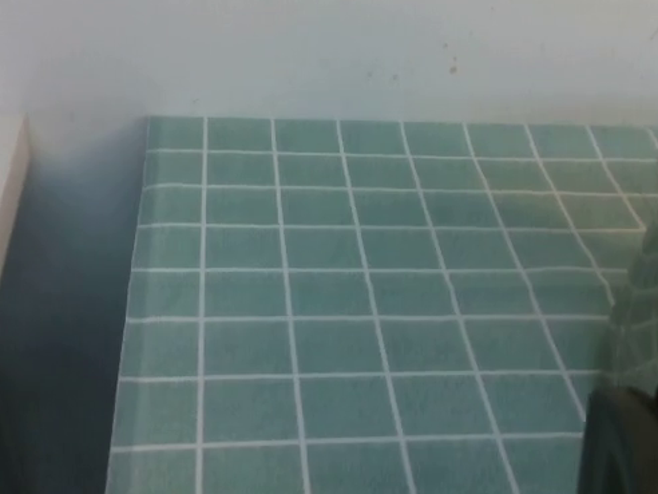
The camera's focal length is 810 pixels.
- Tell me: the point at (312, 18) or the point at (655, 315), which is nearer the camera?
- the point at (655, 315)
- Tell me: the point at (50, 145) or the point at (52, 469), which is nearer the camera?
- the point at (50, 145)
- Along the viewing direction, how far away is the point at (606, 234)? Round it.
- about 22 inches
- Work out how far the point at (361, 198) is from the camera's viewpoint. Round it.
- about 22 inches
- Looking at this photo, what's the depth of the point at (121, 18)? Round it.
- about 22 inches
